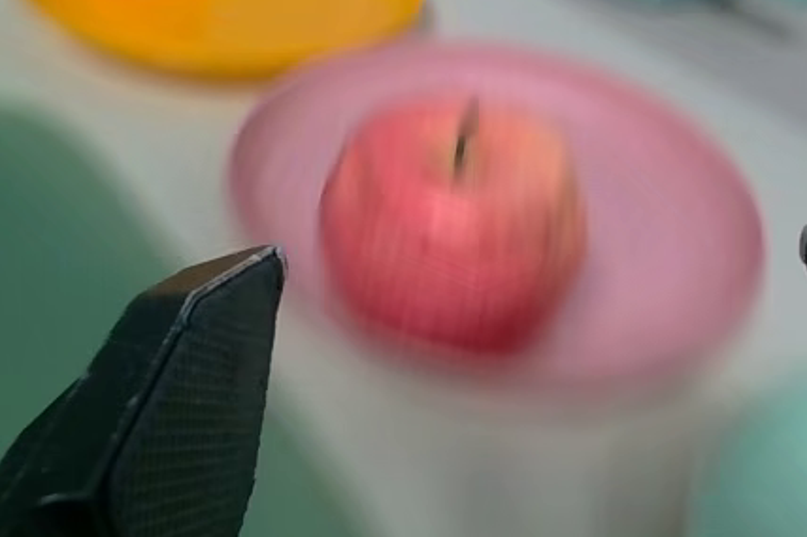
Prompt: how wide would u say the pinkish-red apple at 451,204 is
Response: That'd be about 7.5 centimeters.

